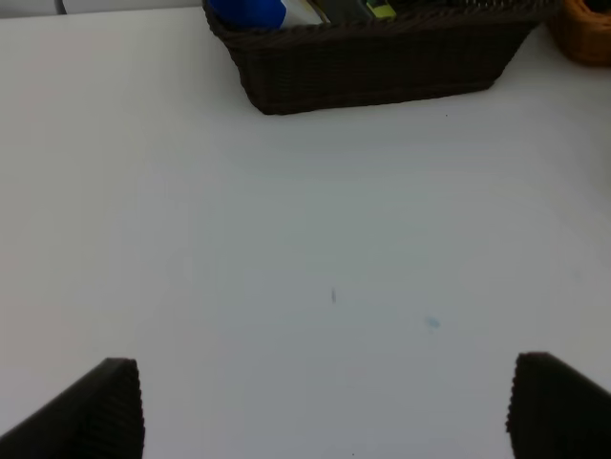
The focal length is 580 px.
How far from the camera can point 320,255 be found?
0.450 meters

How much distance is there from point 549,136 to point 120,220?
0.385 metres

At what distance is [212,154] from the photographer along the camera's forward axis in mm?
509

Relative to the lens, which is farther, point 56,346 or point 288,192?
point 288,192

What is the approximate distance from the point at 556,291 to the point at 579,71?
0.274 meters

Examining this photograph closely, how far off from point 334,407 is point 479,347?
11.2 cm

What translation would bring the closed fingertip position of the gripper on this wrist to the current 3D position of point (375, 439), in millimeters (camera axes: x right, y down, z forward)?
(38, 100, 245)

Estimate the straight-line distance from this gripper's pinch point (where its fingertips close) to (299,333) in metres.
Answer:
0.289

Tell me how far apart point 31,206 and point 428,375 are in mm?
334

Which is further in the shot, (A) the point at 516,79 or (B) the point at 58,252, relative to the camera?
(A) the point at 516,79

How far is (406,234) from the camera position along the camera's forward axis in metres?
0.464

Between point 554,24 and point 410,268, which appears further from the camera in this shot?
point 554,24

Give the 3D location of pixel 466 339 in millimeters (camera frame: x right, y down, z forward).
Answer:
(110, 75, 412)

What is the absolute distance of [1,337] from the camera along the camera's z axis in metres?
0.402

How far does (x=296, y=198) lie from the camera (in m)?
0.483

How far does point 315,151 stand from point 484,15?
0.579 feet

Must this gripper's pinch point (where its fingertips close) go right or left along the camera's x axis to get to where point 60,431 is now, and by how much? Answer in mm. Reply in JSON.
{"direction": "left", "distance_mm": 42}

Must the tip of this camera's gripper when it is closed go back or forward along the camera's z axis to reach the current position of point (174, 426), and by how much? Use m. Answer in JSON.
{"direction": "forward", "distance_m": 0.246}

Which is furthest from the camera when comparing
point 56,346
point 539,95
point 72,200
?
point 539,95

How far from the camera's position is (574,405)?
0.096 m

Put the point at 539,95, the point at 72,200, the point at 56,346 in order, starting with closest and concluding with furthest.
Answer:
the point at 56,346 → the point at 72,200 → the point at 539,95

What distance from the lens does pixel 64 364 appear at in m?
0.391

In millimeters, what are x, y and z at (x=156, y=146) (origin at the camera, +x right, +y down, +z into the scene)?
(-136, -76, 512)

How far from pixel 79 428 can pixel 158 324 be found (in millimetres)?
326

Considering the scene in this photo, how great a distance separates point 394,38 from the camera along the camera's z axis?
48.0 centimetres

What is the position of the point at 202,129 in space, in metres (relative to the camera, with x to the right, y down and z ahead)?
(-0.098, -0.094, 0.527)

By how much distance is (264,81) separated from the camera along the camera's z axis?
19.53 inches
